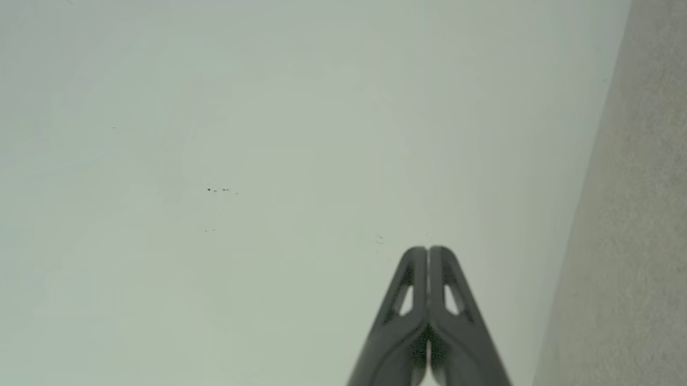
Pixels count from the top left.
Along the viewing direction, how far away is point (563,375)?
1) 9.7 inches
2) 14.6 inches
3) 22.0 inches
2)
how far away is point (272,219) from the camera in this shot
1) 12.2 inches
2) 22.7 inches
3) 6.6 inches
4) 42.0 inches
2)
What's the distance from my viewpoint to point (376,176)?
1) 55.8 inches
2) 20.5 inches
3) 33.8 inches
4) 12.4 inches
2)
How far away from the viewer does point (267,267) sit?
1) 100.1 inches
2) 23.7 inches
3) 48.7 inches
2)
Can you tell if point (41,46) is more than 30 inches away from the camera?
1) No
2) Yes
1)
Along the viewing direction, how far away is point (182,92)?
1) 37.1 inches
2) 21.1 inches
3) 65.3 inches
2)
Judge whether point (482,148) lies more than 50 inches away from the camera.
1) Yes
2) No
2)
